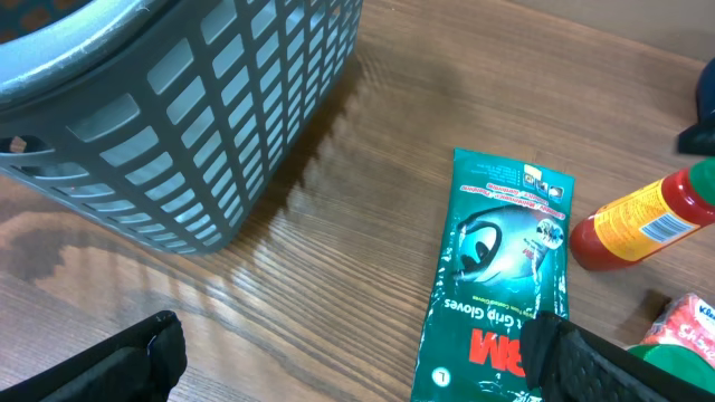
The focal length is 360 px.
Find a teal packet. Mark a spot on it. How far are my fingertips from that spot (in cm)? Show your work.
Where the fingertips would meet: pixel (354, 330), depth: about 9.5 cm
Teal packet: pixel (499, 277), depth: about 35.6 cm
Ahead = object depth - fingertip depth = 35.6 - 9.5 = 26.1 cm
Right of the fingertips: about 14.0 cm
Down from the fingertips: about 4.1 cm
Straight-line distance = sqrt(ahead^2 + right^2 + down^2) = sqrt(26.1^2 + 14.0^2 + 4.1^2) = 29.9 cm
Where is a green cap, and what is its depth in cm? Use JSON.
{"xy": [671, 357], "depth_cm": 26.6}
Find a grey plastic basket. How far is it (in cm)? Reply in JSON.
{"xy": [160, 99], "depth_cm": 16.2}
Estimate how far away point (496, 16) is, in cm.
56.5
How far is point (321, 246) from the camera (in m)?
0.377
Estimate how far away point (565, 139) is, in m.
0.462
